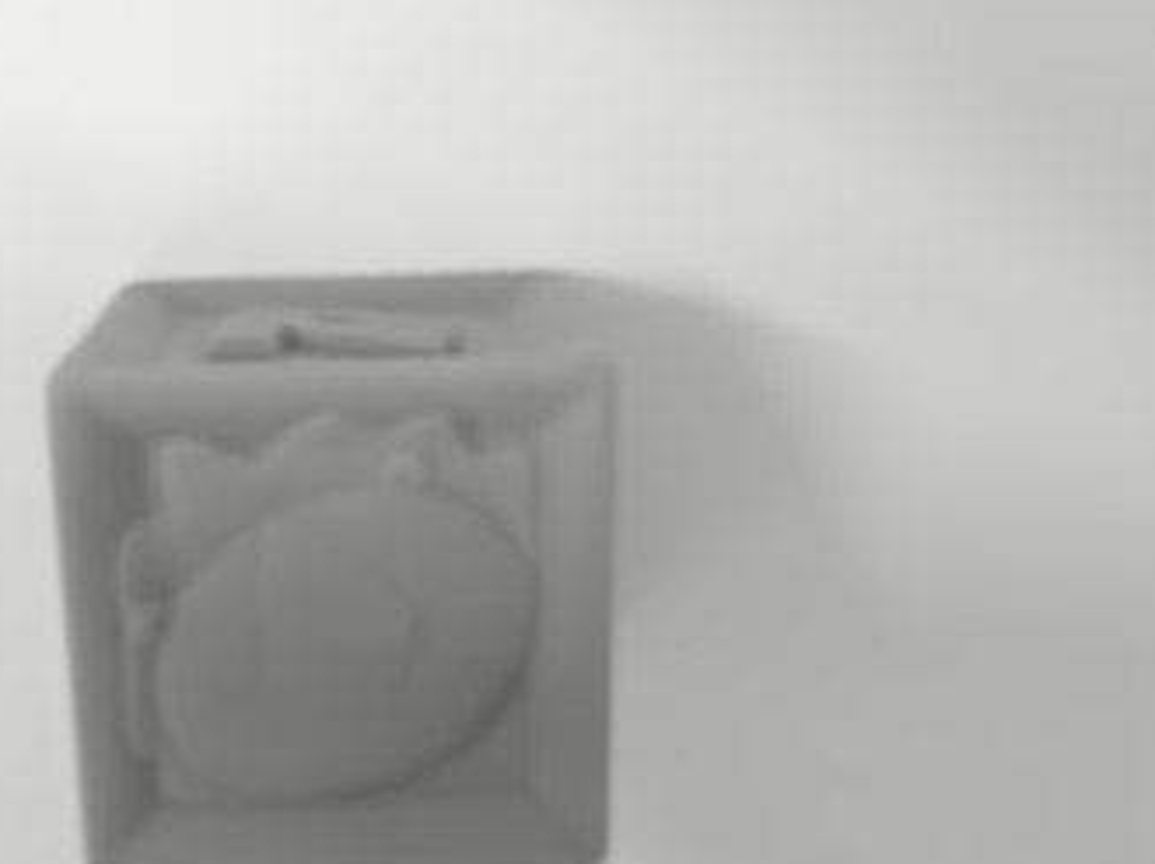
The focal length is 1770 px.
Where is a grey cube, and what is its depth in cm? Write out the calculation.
Position in the image: (341, 487)
Opposite edges: (68, 581), (610, 569)
Apparent size = sqrt((610 - 68)^2 + (581 - 569)^2) = 542 px
Actual size: about 5.3 cm
Depth = focal length * actual size / apparent size = 1770 * 5.3 / 542 = 17.3 cm
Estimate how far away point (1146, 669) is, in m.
0.232
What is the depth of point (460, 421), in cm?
17.0
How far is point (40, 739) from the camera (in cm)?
23.5
